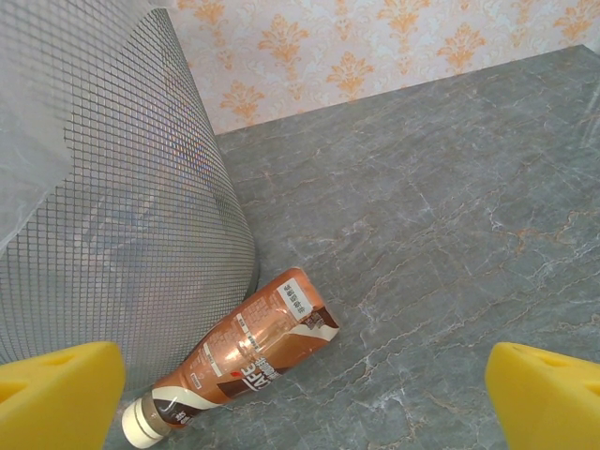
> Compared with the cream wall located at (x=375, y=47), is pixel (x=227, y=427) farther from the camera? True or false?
False
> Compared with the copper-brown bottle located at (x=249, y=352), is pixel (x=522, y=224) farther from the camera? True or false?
True
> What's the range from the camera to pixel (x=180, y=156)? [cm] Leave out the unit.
21.3
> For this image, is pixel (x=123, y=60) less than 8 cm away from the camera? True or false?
False
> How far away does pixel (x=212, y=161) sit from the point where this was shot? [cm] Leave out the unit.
25.1
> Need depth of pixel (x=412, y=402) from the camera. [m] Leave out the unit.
0.249
